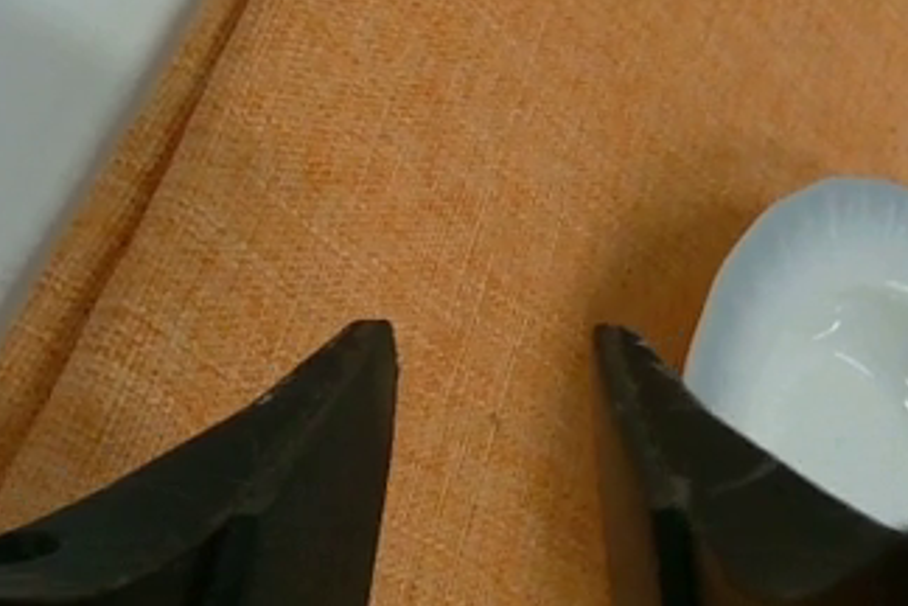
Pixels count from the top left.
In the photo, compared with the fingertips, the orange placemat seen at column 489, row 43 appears higher.
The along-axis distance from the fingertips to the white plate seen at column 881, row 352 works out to 9.2 centimetres.
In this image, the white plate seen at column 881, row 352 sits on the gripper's right.
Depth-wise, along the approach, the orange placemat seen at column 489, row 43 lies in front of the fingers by 12.3 centimetres.
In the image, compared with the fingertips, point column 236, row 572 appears lower.
